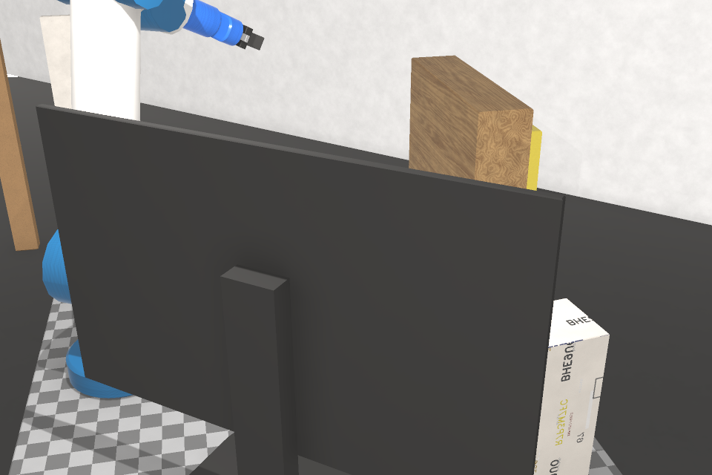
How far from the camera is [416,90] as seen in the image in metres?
2.80

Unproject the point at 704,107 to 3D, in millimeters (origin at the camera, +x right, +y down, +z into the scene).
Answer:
(1248, -465, 2868)

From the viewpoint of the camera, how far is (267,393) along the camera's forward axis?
0.72 m

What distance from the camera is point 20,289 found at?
2.59 meters

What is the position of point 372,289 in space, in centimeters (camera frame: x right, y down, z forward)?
(1.4, 4.3, 65.5)

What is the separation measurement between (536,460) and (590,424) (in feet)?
0.21

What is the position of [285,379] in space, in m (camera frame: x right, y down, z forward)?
(-0.063, 0.128, 0.722)

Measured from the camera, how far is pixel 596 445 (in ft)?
3.00

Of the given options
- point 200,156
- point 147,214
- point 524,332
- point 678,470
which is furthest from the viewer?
point 678,470

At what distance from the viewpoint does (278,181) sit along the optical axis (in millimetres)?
658

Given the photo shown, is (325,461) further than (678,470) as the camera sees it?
No

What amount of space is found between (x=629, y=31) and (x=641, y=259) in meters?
0.84

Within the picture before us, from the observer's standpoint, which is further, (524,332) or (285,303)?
(285,303)

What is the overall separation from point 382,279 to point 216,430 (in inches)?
15.69

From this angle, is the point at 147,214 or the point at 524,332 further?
the point at 147,214

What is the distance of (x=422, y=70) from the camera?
2707 mm

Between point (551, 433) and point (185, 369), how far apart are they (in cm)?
36.9

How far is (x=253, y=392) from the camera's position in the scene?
2.404 ft

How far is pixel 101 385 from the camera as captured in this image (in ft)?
3.23

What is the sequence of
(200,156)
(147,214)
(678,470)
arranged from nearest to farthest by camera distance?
(200,156), (147,214), (678,470)

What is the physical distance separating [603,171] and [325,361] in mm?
2679

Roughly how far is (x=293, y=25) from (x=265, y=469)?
10.594ft

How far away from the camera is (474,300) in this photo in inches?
24.13
